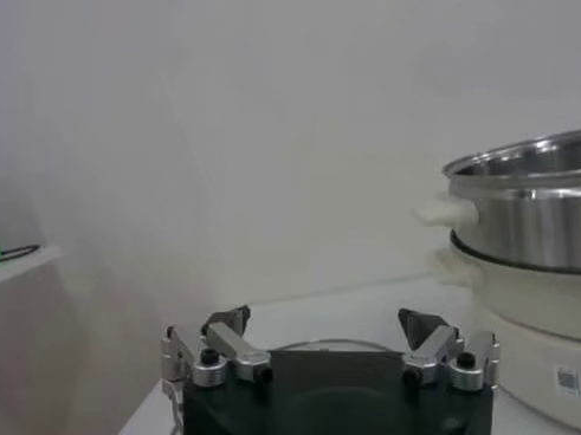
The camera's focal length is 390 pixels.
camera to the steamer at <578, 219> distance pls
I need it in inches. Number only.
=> 10
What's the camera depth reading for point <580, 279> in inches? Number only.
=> 10
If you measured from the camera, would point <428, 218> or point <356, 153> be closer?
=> point <428, 218>
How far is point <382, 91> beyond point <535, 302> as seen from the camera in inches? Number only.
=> 13
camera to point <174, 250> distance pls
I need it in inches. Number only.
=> 30
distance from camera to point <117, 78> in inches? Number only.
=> 28
